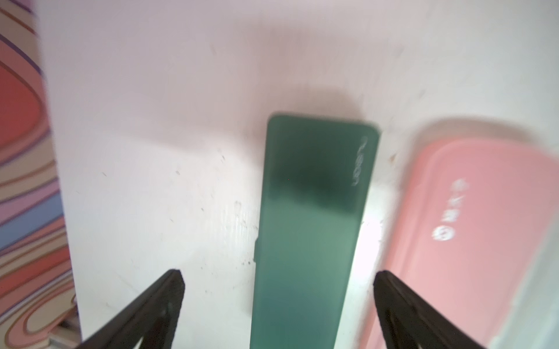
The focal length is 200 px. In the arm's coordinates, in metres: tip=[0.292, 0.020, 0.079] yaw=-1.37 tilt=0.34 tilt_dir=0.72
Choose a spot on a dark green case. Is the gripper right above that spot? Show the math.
Dark green case: pixel (321, 153)
Where the gripper would land: (291, 238)
Offset right in the image ≈ 0.018 m
Offset up in the image ≈ 0.055 m
Image right, in the arm's axes = (cos(yaw), sin(yaw)) = (cos(-1.37), sin(-1.37)) = (0.199, -0.980)
Image up, in the arm's axes = (-sin(yaw), cos(yaw)) = (0.980, 0.199)
Move = offset right × image right + offset up × image up = 0.018 × (0.199, -0.980) + 0.055 × (0.980, 0.199) = (0.057, -0.007) m
New position = tip + move = (0.292, 0.020) + (0.057, -0.007) = (0.349, 0.013) m
Length of the move = √(0.057² + (-0.007)²) = 0.057 m
Lined up (within 0.02 m)? 0.057 ≥ 0.02, so no
